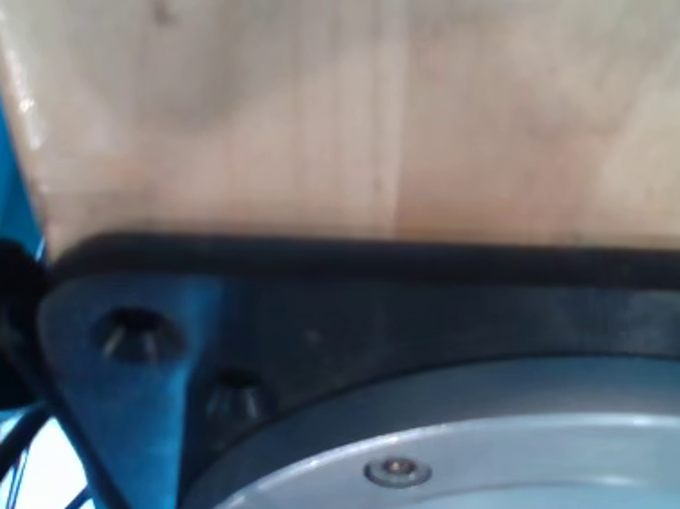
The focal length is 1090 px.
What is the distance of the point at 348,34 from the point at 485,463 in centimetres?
5.9

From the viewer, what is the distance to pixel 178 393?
0.482 ft

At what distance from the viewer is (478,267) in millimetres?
130

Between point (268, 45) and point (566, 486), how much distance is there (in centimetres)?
6.7

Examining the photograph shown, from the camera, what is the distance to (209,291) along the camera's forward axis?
130 mm

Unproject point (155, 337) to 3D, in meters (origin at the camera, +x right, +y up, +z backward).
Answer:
(-0.024, -0.011, -0.139)

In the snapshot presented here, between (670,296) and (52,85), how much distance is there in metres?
0.07

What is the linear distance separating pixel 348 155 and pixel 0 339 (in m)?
0.06

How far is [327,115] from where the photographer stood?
4.59 inches

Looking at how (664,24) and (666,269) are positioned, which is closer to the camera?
(664,24)

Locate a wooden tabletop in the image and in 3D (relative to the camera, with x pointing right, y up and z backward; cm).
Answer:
[435,25], at (0.9, 2.2, -10.8)

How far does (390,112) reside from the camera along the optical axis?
11.6cm

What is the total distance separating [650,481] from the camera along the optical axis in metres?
0.14

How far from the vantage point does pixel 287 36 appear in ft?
0.36

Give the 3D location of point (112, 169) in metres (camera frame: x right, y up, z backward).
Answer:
(-0.026, 0.010, -0.123)

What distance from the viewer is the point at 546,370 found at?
0.429 feet
